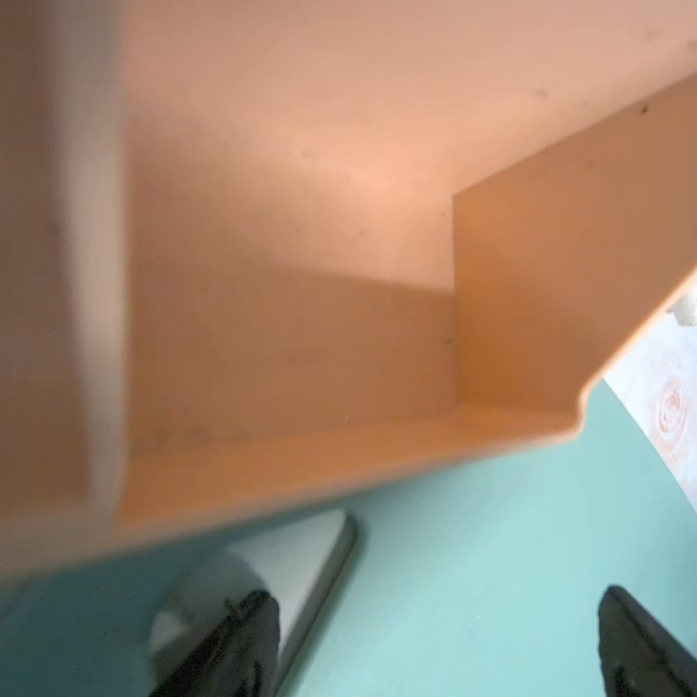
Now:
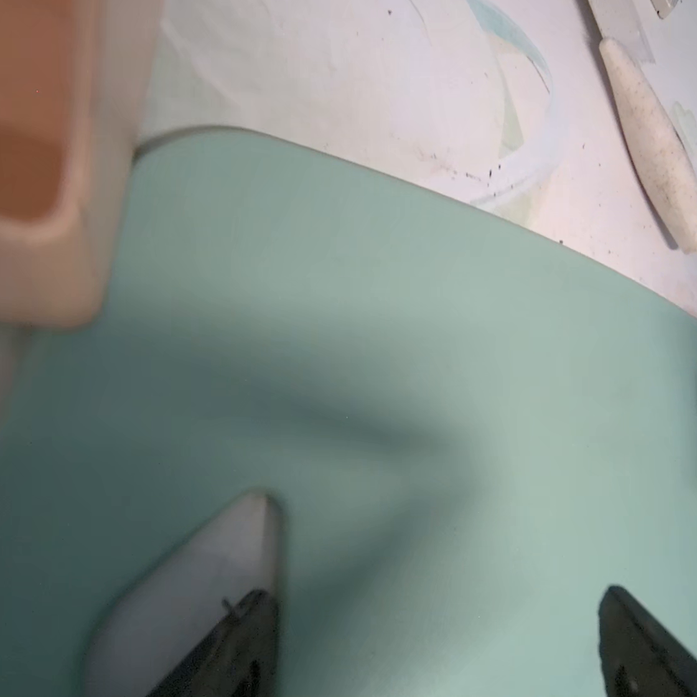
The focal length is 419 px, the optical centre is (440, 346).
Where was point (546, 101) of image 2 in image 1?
hidden
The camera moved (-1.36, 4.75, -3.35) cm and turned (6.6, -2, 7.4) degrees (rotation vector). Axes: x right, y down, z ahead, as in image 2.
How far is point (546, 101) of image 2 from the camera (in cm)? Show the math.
In image 1: hidden, so can't triangulate
Depth by eye: about 19.4 cm
